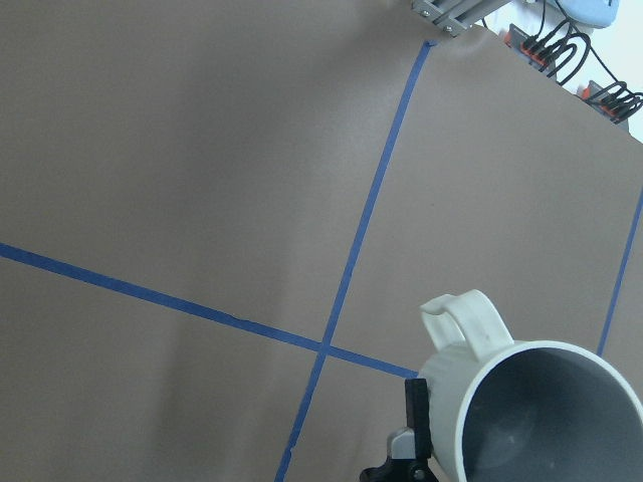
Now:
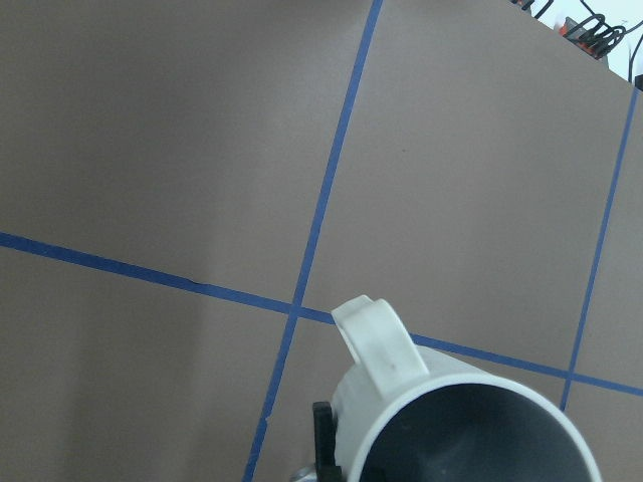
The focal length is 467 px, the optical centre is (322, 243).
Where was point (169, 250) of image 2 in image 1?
[215, 288]
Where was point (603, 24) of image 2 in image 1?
[625, 90]
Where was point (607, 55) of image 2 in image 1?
[628, 119]
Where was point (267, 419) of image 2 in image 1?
[292, 449]
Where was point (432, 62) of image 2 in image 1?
[463, 125]
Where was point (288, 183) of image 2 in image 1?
[326, 231]
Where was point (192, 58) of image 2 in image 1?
[248, 117]
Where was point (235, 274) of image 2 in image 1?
[272, 312]
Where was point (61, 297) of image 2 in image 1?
[119, 326]
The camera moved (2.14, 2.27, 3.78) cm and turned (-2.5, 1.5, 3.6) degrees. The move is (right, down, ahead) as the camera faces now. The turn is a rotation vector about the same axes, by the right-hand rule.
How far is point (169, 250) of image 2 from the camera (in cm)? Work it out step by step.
Match in image 1: (215, 288)
Lens distortion: small
Without the rotation = (215, 288) rotated by (2.5, -1.5, -3.6) degrees = (205, 275)
Disparity in x = 205 - 169 = 36 px
Pixels from centre = 205 - 322 = -117 px
Depth = (focal length * move right - pixels from centre * move ahead) / disparity = (467 * 2.14 - (-117) * 3.78) / 36 = (999.38 - (-442.26)) / 36 = 1441.64 / 36 = 40.0 cm
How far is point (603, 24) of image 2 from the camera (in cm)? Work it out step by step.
Match in image 1: (625, 90)
Lens distortion: small
Without the rotation = (625, 90) rotated by (2.5, -1.5, -3.6) degrees = (602, 51)
Disparity in y = 51 - 24 = 27 px
Pixels from centre = 51 - 243 = -192 px
Depth = (focal length * move down - pixels from centre * move ahead) / disparity = (467 * 2.27 - (-192) * 3.78) / 27 = (1060.09 - (-725.76)) / 27 = 1785.85 / 27 = 66.1 cm
